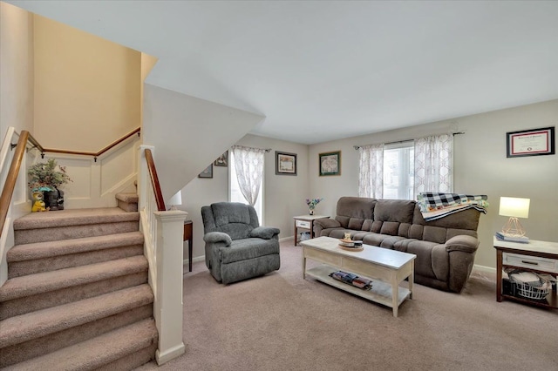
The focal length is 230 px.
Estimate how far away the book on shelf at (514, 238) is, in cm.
256.7
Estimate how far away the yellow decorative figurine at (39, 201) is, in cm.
239.5
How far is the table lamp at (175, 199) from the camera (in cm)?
305.9
